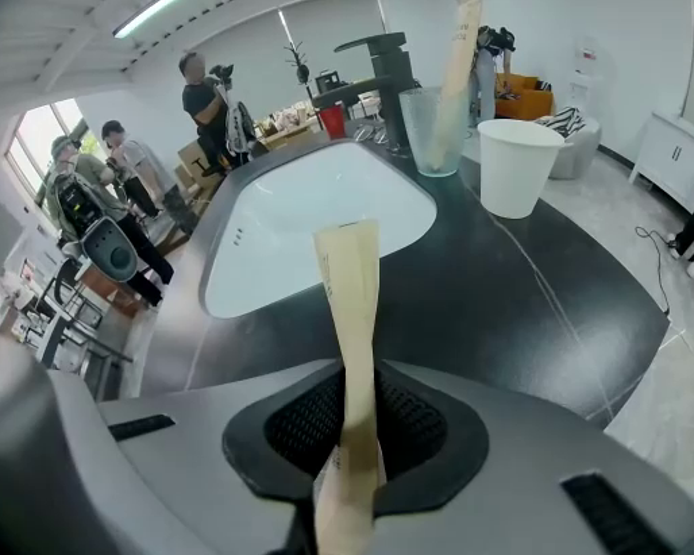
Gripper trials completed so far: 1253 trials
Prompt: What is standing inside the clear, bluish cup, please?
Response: A long, pale beige object

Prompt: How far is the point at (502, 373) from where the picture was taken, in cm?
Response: Somewhere near 9.9 cm.

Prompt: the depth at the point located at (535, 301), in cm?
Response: Roughly 11.3 cm from the viewpoint.

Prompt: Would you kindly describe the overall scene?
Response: A gripper faces a dark countertop with a white basin, a black faucet and several cups, in a bright indoor room. In the background, several people stand on the left, some with backpacks or camera equipment, and there is orange seating on the right.

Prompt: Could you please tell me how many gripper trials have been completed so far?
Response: So far, 1253 gripper trials have been completed.

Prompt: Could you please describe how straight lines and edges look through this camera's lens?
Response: Curved, with wide-angle distortion

